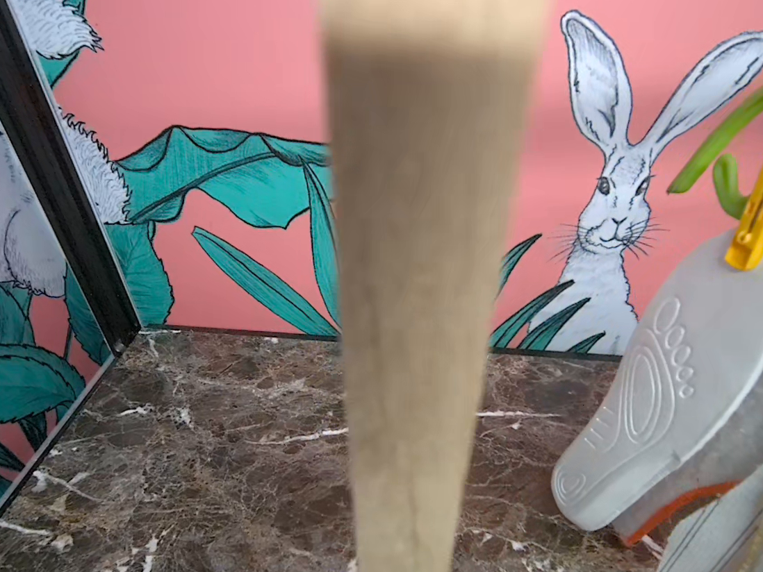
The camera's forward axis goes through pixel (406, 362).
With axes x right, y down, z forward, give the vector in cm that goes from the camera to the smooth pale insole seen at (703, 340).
14.6, -0.6, 22.2

